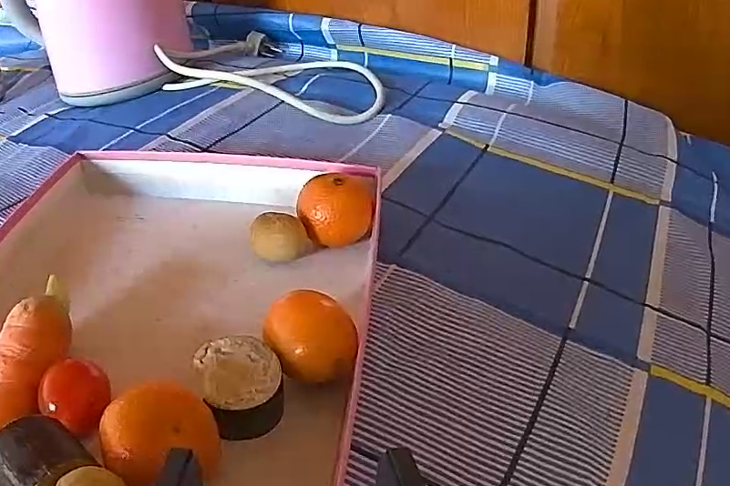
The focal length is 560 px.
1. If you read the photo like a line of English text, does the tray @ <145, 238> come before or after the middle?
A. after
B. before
B
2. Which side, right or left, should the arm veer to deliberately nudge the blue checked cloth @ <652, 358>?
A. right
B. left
A
